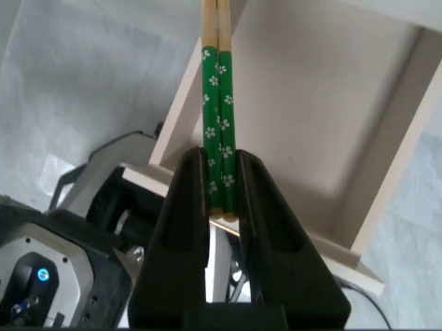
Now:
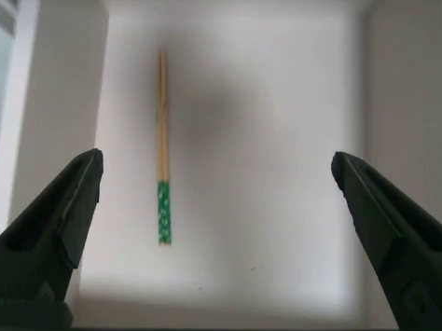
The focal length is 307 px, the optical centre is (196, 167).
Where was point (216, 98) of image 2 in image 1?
[306, 53]
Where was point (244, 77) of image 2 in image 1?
[328, 46]
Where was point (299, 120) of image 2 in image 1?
[351, 83]
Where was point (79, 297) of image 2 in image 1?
[189, 144]
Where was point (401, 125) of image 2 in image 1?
[402, 101]
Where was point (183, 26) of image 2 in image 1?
out of view
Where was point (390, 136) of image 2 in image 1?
[396, 106]
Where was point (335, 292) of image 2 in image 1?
[331, 185]
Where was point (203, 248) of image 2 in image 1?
[266, 139]
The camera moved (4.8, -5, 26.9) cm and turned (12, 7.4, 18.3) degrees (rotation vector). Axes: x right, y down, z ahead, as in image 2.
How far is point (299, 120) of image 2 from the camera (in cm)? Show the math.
In image 1: (351, 83)
Lens distortion: small
Without the rotation = (351, 83) rotated by (-12, -7.4, -18.3) degrees = (278, 117)
Parallax in x = 278 - 299 = -21 px
Pixels from centre = 278 - 196 = 82 px
Depth = (focal length * move right - pixels from centre * move ahead) / parallax = (307 * 4.8 - 82 * 26.9) / (-21) = (1473.6 - 2205.8) / (-21) = -732.2 / (-21) = 34.9 cm
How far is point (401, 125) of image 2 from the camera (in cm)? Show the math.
In image 1: (402, 101)
Lens distortion: small
Without the rotation = (402, 101) rotated by (-12, -7.4, -18.3) degrees = (325, 119)
Parallax in x = 325 - 401 = -76 px
Pixels from centre = 325 - 196 = 129 px
Depth = (focal length * move right - pixels from centre * move ahead) / parallax = (307 * 4.8 - 129 * 26.9) / (-76) = (1473.6 - 3470.1) / (-76) = -1996.5 / (-76) = 26.3 cm
